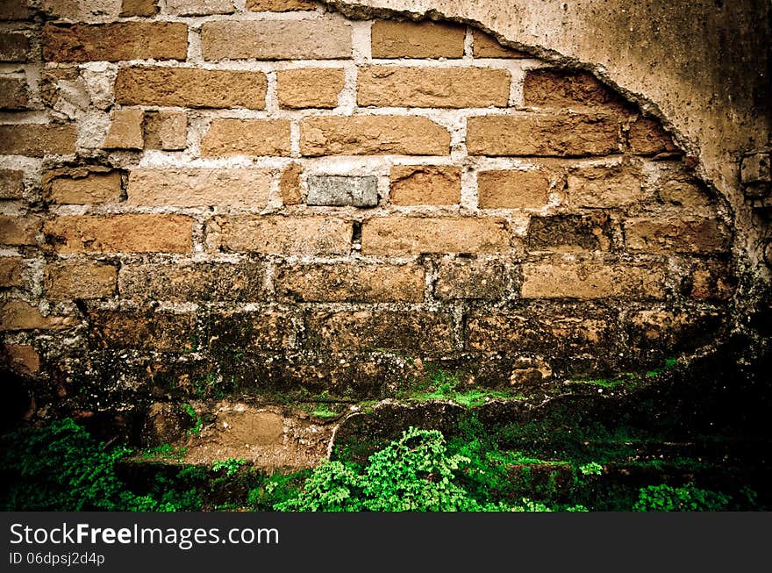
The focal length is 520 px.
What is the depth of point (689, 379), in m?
0.751
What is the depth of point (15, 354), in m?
0.776
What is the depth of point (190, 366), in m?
0.779
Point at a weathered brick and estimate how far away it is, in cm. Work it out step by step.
Pixel: (542, 134)
Opposite edges: (467, 134), (618, 134)
Size in pixels = 618 - 467 = 151 px
Actual size ~ 22.0 cm
Depth = focal length * actual size / size in pixels = 520 * 22.0 / 151 = 75.8 cm
